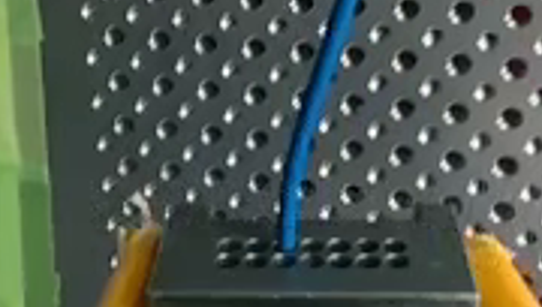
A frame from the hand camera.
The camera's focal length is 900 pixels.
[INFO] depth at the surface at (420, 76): 341 mm
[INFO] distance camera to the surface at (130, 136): 391 mm
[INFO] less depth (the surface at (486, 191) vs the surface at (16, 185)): the surface at (486, 191)
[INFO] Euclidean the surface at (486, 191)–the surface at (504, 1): 76 mm
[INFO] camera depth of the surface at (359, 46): 343 mm
